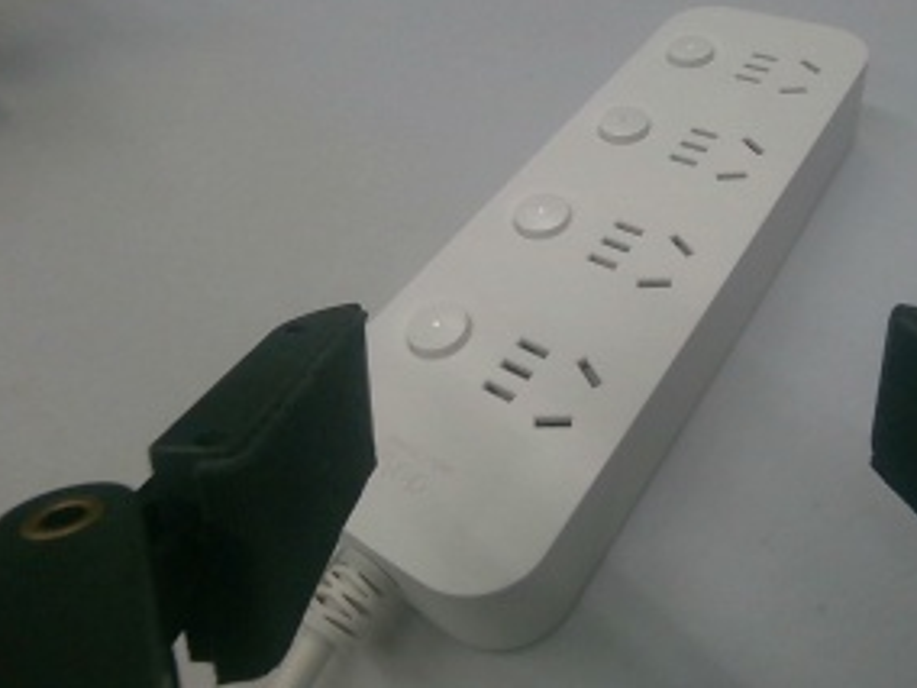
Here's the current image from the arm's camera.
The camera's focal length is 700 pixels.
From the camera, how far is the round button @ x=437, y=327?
16.0 centimetres
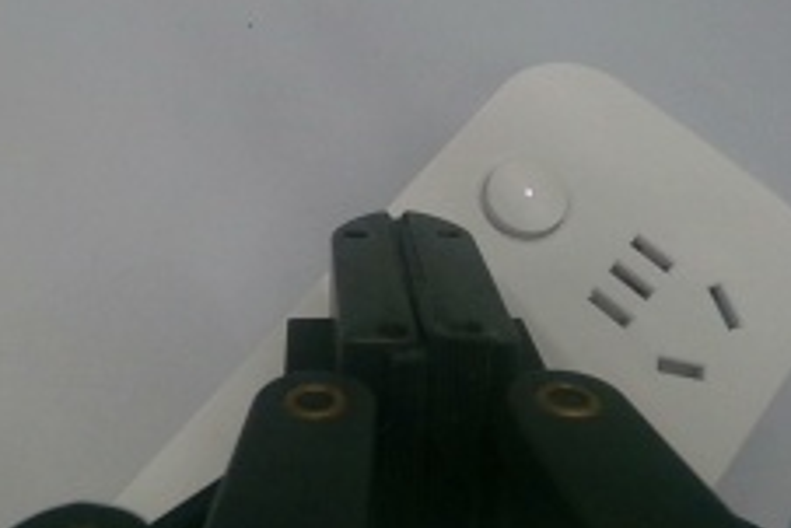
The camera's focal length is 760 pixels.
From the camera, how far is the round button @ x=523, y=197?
12.9 centimetres
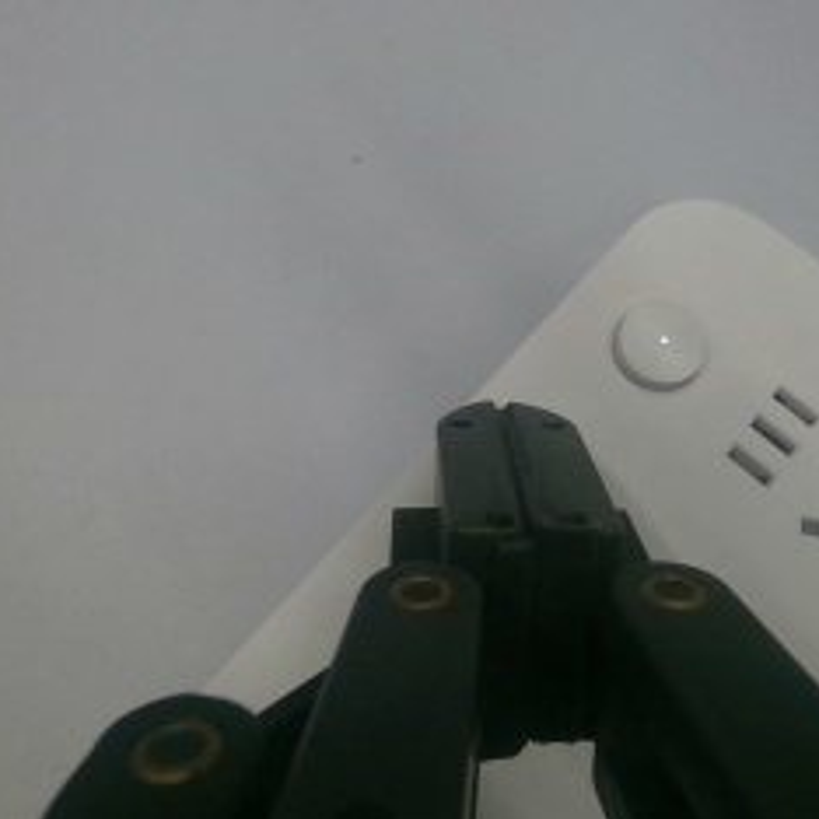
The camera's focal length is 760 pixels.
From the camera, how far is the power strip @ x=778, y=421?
11.8 centimetres
